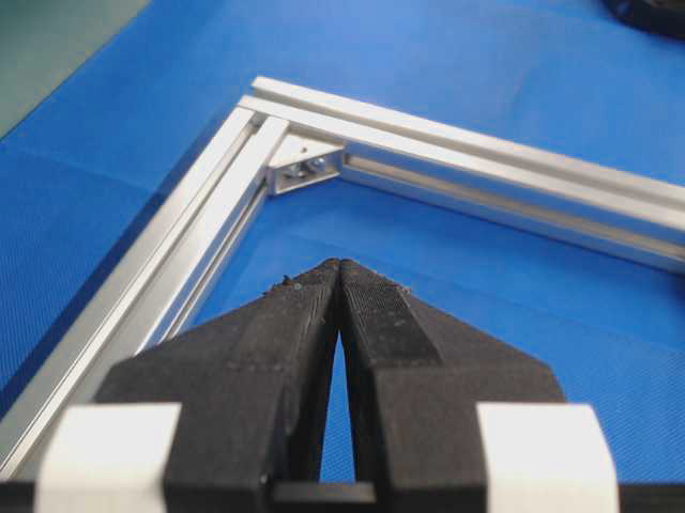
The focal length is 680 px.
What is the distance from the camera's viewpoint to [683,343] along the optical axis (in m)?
0.300

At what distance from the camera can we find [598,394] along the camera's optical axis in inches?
10.95

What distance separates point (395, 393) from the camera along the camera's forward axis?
0.238ft

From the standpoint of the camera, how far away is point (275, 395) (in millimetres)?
72

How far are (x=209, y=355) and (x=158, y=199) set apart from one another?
25.8 centimetres

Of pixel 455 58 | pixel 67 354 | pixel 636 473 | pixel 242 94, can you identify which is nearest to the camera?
pixel 67 354

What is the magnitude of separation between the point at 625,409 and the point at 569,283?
0.066 m

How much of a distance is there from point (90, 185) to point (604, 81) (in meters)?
0.315

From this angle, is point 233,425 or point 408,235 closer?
point 233,425

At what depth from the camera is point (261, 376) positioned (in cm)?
7.5

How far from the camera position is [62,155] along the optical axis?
345 millimetres

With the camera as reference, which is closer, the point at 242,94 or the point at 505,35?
the point at 242,94

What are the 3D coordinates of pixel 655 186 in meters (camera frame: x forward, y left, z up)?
(0.331, -0.159, 0.032)

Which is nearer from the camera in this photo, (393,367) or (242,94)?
(393,367)

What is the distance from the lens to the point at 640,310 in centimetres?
31.1

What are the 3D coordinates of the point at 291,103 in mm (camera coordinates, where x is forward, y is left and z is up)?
(347, 20, 76)

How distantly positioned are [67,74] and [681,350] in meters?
0.351

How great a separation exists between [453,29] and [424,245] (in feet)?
0.656

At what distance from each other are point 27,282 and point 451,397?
0.856ft

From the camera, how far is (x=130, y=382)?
0.247 ft

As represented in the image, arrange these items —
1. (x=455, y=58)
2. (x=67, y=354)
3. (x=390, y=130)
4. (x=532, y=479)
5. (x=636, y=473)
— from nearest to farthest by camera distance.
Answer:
1. (x=532, y=479)
2. (x=67, y=354)
3. (x=636, y=473)
4. (x=390, y=130)
5. (x=455, y=58)

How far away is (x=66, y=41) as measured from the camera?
1.356 ft

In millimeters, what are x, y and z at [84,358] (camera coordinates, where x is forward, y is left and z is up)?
(233, 84, -36)
